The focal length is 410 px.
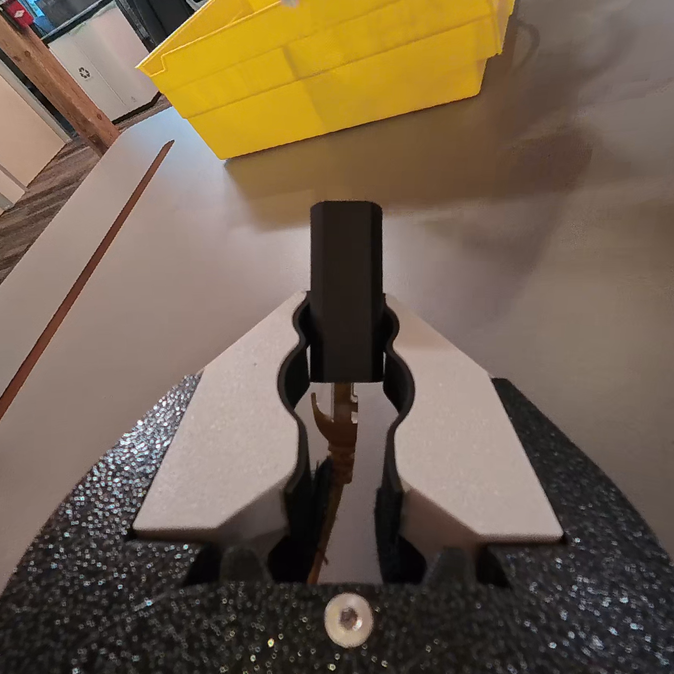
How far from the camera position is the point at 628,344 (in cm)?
15.3

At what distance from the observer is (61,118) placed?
14.765 ft

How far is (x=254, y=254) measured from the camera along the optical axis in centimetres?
30.0

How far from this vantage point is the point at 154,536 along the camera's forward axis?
2.49 inches

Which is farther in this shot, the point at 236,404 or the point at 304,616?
the point at 236,404

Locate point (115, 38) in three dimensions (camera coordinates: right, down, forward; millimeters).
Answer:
(-1932, -2619, 3616)

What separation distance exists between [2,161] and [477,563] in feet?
16.767

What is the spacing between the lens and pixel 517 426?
81 millimetres

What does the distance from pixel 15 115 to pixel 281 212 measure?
520.4 centimetres

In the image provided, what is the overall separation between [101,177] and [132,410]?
1.578 feet

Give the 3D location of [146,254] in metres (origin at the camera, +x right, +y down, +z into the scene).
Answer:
(-0.172, -0.075, 0.375)

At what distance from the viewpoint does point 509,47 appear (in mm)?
329

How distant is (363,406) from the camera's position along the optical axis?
0.610 ft

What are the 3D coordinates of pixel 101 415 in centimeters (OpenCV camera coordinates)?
(-14.9, 5.0, 26.1)

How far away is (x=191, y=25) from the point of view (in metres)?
0.407

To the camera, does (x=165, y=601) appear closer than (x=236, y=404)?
Yes

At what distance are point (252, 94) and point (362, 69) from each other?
101 millimetres

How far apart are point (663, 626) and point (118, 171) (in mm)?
675

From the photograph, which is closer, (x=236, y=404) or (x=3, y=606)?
(x=3, y=606)

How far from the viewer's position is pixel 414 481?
2.78 inches

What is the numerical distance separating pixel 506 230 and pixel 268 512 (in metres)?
0.196
